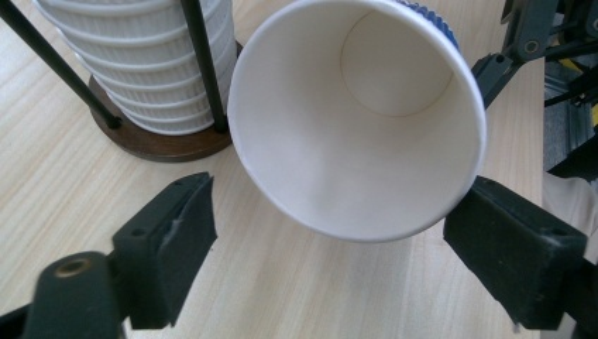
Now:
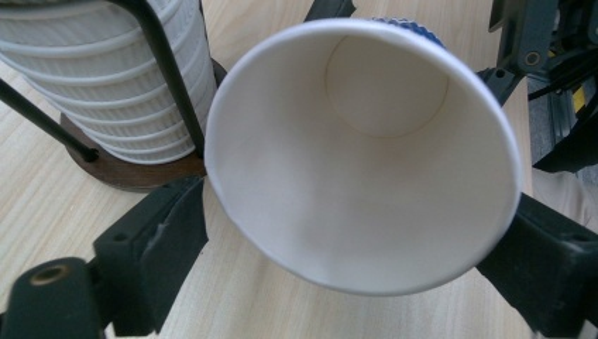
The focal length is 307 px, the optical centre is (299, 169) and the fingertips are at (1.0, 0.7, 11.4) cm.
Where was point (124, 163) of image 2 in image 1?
[145, 132]
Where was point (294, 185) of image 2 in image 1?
[309, 155]
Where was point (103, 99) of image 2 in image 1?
[134, 62]
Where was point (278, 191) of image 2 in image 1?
[294, 158]
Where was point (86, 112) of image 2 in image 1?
[116, 74]
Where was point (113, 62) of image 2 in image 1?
[148, 25]
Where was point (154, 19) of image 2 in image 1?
out of view
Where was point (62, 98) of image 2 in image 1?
[94, 58]
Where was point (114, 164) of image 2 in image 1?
[136, 132]
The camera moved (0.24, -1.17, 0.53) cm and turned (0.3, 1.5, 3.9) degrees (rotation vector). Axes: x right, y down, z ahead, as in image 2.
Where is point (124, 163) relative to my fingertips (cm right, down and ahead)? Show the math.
In image 1: (145, 132)
Lens distortion: small
Without the rotation = (145, 132) rotated by (-0.3, -1.5, -3.9) degrees = (133, 144)
Parallax in y = 144 - 163 = -19 px
Pixels from centre = 144 - 169 = -25 px
Depth = (focal length * move down - pixels from centre * move ahead) / parallax = (307 * (-1.17) - (-25) * 0.53) / (-19) = (-359.19 - (-13.25)) / (-19) = -345.94 / (-19) = 18.2 cm
Right of the camera = (x - centre x) * depth / focal length = (124 - 299) * 18.2 / 307 = -10.4 cm
Down from the camera = (y - centre y) * depth / focal length = (163 - 169) * 18.2 / 307 = -0.4 cm
From the fingertips = (right, down, depth) - fingertips = (-10.4, -0.4, 18.2) - (1.0, 0.7, 11.4) = (-11.4, -1.1, 6.8) cm
If I closed now, would that point be between the fingertips? no
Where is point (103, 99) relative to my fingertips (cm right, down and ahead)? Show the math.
In image 1: (134, 62)
Lens distortion: small
Without the rotation = (134, 62) rotated by (-0.3, -1.5, -3.9) degrees = (117, 74)
Parallax in y = 74 - 99 = -25 px
Pixels from centre = 74 - 169 = -95 px
Depth = (focal length * move down - pixels from centre * move ahead) / parallax = (307 * (-1.17) - (-95) * 0.53) / (-25) = (-359.19 - (-50.35)) / (-25) = -308.84 / (-25) = 12.4 cm
Right of the camera = (x - centre x) * depth / focal length = (103 - 299) * 12.4 / 307 = -7.9 cm
Down from the camera = (y - centre y) * depth / focal length = (99 - 169) * 12.4 / 307 = -2.8 cm
From the fingertips = (right, down, depth) - fingertips = (-7.9, -2.8, 12.4) - (1.0, 0.7, 11.4) = (-8.9, -3.5, 1.0) cm
If I closed now, would that point be between the fingertips? no
